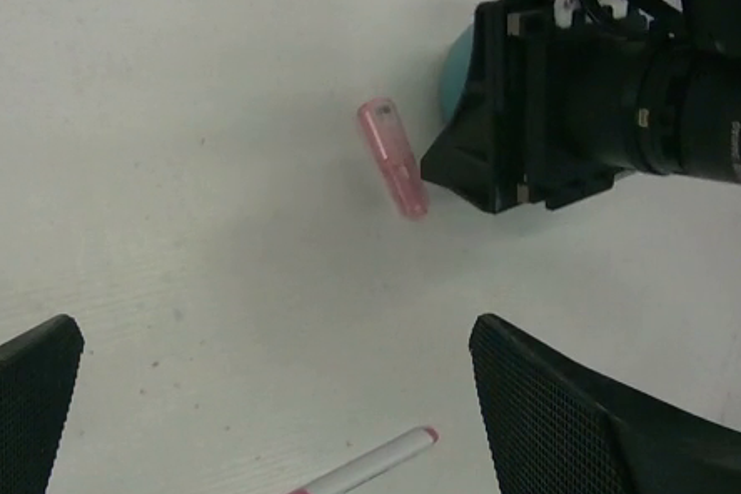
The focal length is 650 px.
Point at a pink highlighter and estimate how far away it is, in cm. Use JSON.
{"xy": [381, 122], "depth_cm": 44.1}
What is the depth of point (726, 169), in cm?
24.1
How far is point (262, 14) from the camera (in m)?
0.429
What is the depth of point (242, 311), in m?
0.371
